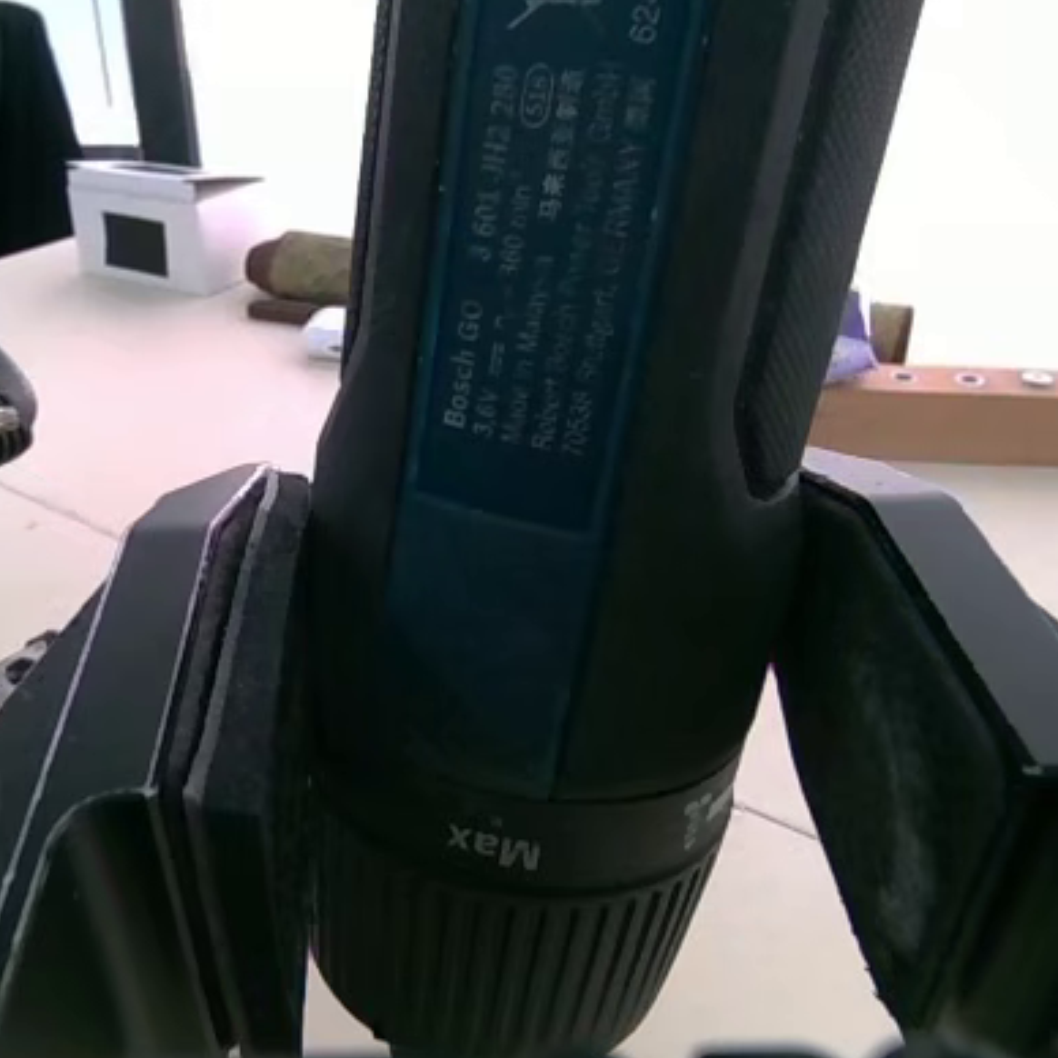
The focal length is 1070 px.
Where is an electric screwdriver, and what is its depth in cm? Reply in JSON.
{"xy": [647, 17], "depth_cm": 6.1}
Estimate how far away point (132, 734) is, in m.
0.060
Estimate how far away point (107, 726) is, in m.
0.061
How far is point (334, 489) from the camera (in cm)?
7.8
